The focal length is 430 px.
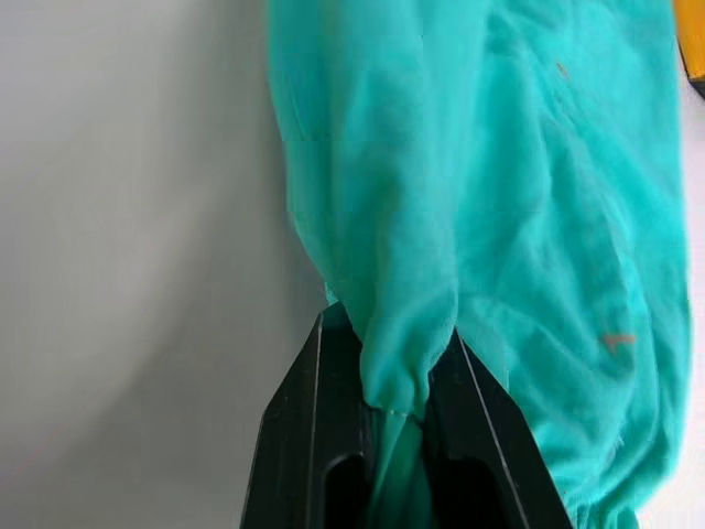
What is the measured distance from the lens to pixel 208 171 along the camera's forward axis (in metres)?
0.11

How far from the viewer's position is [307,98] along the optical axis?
0.09 metres

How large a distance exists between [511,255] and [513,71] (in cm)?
6.8

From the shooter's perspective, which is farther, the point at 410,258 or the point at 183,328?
the point at 183,328

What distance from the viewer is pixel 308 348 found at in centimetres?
6.9

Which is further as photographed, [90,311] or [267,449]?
[90,311]

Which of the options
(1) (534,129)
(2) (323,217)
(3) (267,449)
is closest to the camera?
(3) (267,449)

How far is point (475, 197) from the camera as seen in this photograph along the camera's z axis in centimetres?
13.5

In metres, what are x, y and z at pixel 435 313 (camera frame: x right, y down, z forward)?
(0.013, 0.008, 0.067)

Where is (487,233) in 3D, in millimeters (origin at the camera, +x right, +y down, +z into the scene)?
(42, -9, 132)

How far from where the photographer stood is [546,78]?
0.17m

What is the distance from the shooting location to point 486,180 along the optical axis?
0.450 ft

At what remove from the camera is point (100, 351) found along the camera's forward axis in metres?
0.09

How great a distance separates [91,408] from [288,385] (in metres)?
0.05

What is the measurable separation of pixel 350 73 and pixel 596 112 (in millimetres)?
157

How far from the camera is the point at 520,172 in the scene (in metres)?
0.14

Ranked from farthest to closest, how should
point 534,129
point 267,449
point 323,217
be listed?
point 534,129 → point 323,217 → point 267,449

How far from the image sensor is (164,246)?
0.330 ft

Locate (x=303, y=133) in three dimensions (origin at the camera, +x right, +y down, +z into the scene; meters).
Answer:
(-0.010, -0.026, 0.087)

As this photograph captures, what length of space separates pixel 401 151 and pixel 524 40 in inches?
4.95

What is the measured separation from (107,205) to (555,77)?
0.556 feet

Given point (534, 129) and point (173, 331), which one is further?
point (534, 129)

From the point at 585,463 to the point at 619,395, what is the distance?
0.092ft
